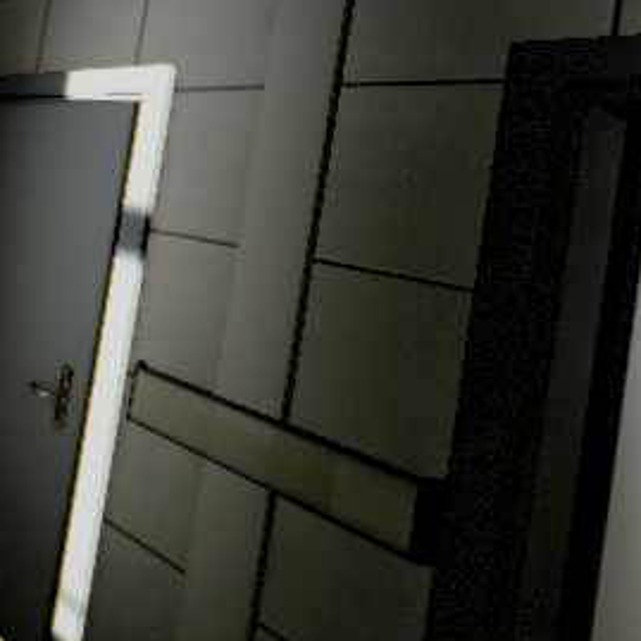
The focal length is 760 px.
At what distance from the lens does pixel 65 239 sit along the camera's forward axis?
119 inches

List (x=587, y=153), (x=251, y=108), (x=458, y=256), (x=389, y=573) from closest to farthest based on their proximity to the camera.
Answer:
(x=587, y=153), (x=458, y=256), (x=389, y=573), (x=251, y=108)

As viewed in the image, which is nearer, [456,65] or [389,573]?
[456,65]

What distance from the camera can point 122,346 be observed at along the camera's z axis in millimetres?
2692

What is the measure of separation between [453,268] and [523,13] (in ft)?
2.00

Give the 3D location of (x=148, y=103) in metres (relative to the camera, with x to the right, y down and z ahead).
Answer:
(-0.59, -0.77, 2.66)

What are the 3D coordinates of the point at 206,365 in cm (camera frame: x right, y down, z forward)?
(-34, 12, 242)

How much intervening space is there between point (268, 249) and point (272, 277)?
0.09 metres

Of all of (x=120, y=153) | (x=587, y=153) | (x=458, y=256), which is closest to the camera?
(x=587, y=153)

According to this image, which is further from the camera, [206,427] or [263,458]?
[206,427]

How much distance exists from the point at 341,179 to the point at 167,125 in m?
0.88

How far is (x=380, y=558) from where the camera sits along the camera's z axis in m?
1.91

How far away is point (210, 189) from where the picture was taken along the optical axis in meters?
2.44

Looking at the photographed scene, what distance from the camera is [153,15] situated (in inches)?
107

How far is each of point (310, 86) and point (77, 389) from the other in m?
1.46

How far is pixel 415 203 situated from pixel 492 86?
1.11ft

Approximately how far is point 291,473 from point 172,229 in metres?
0.96

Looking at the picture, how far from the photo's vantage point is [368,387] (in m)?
1.94

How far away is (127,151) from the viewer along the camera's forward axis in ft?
9.00

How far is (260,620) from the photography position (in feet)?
7.22

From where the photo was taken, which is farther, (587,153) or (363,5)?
(363,5)

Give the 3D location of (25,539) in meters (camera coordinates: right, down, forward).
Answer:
(-1.07, 0.77, 3.10)

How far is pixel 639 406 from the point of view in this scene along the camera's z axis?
203 centimetres
